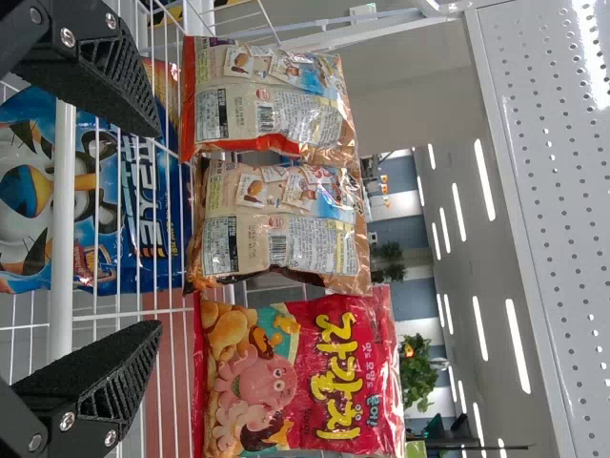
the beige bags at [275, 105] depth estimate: 41.1 cm
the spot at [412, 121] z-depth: 190.0 cm
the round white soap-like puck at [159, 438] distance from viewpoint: no round white soap-like puck in view
